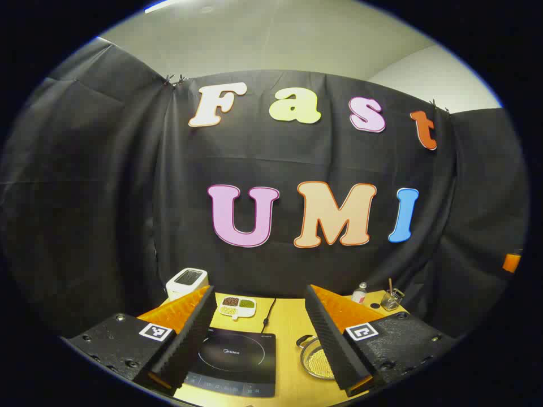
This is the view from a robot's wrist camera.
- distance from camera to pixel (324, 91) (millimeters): 685
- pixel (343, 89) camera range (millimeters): 683
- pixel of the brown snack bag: no brown snack bag visible
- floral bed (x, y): floral bed not found
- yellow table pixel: (289, 328)
